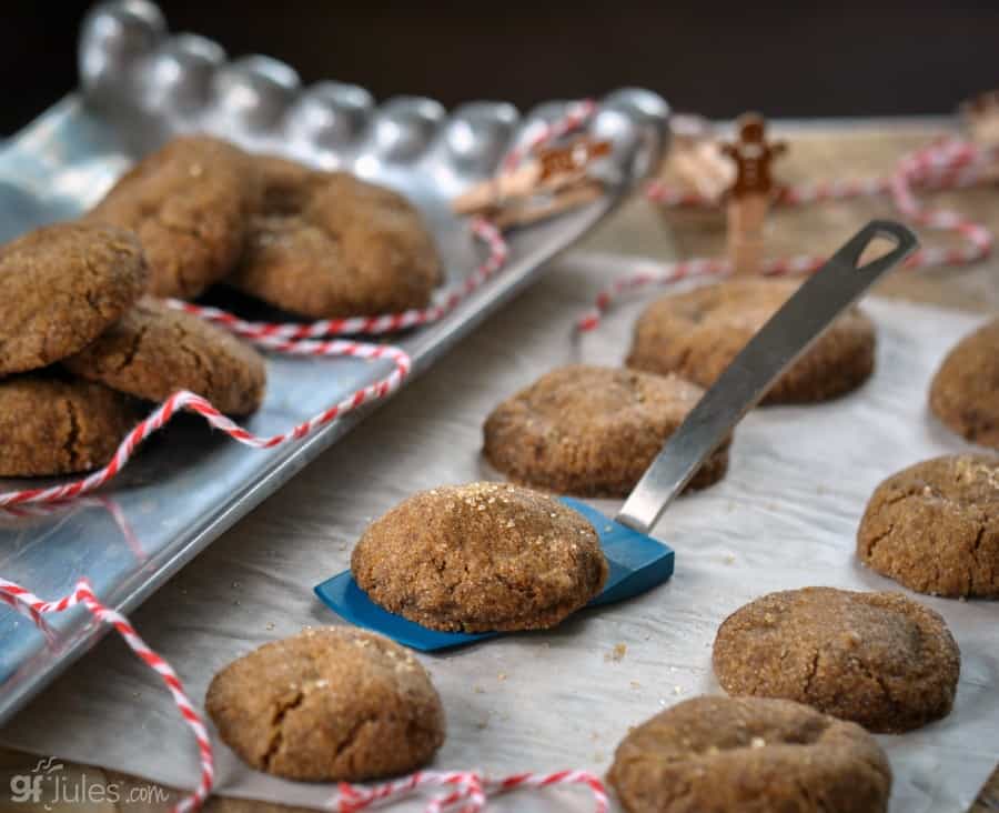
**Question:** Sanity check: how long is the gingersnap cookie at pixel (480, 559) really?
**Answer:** 2.2 in

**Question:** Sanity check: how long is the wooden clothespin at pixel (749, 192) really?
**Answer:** 1.9 in

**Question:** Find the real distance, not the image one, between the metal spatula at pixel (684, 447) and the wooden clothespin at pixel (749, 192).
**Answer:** 6.3 in

